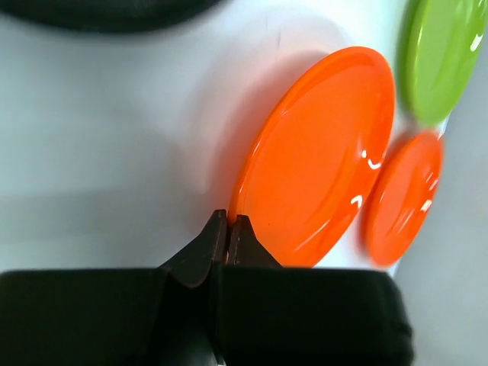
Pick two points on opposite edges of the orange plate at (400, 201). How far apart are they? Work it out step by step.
Physical size ≈ 14.2 cm
Edge pixels: (374, 261), (430, 132)
Size in the image = √((430 − 374)² + (261 − 132)²) = 141 px
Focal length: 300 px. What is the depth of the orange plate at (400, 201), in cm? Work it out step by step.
Distance from the camera = focal length × physical size ÷ size in the image = 300 × 14.2 ÷ 141 = 30.2 cm
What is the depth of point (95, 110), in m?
0.11
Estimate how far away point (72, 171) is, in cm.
11.2
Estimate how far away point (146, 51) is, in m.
0.12
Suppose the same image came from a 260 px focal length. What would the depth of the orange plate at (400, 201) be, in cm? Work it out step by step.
Distance from the camera = focal length × physical size ÷ size in the image = 260 × 14.2 ÷ 141 = 26.2 cm
